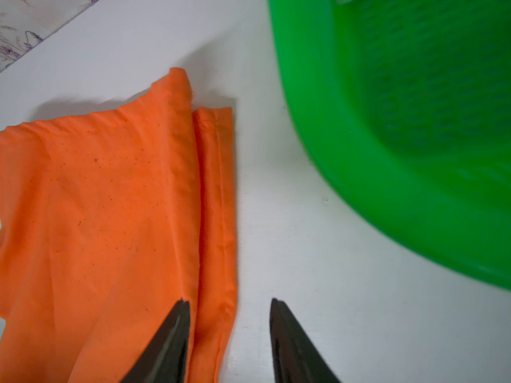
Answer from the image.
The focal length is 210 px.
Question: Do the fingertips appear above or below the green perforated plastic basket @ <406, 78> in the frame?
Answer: below

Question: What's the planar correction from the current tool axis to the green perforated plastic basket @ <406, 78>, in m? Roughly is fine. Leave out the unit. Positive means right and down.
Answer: 0.11, -0.09

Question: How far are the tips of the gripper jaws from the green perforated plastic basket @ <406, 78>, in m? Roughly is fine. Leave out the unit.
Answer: 0.16

